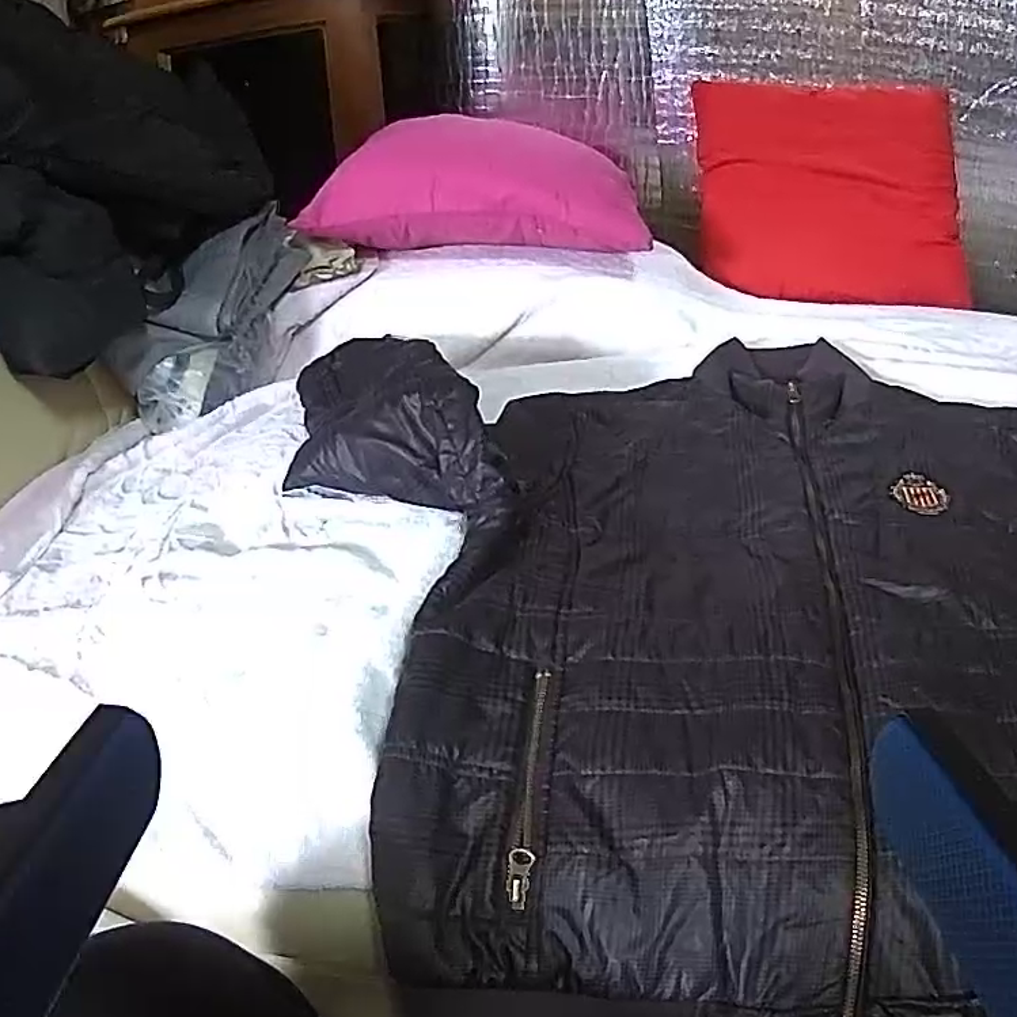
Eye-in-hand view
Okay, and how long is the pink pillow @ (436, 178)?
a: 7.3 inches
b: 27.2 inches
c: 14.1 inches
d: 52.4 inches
c: 14.1 inches
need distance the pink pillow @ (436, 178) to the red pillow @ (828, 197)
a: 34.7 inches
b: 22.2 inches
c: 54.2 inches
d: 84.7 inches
b: 22.2 inches
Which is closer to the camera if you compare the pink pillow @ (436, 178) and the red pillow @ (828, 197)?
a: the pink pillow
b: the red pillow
a: the pink pillow
